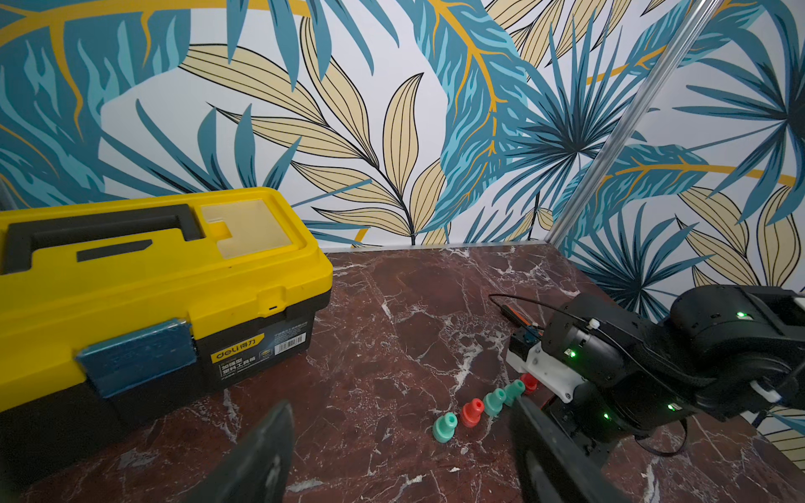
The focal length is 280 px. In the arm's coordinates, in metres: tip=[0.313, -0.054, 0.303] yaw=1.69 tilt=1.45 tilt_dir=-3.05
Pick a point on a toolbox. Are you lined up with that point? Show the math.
Toolbox: at (143, 278)
Going straight down, the gripper lands: below the image
Gap right in the image ~ -0.194 m
Gap up in the image ~ 0.132 m
Image right, in the arm's axes = (cos(yaw), sin(yaw)) = (cos(1.69), sin(1.69)) = (-0.119, 0.993)
Image up, in the arm's axes = (-sin(yaw), cos(yaw)) = (-0.993, -0.119)
Move = gap right * image right + gap up * image up = -0.194 * (-0.119, 0.993) + 0.132 * (-0.993, -0.119) = (-0.108, -0.208) m
Target = tip + move = (0.313, -0.054) + (-0.108, -0.208) = (0.205, -0.262) m
Distance to move = sqrt((-0.108)**2 + (-0.208)**2) = 0.234 m
Lined up (within 0.02 m)? 0.234 >= 0.02, so no
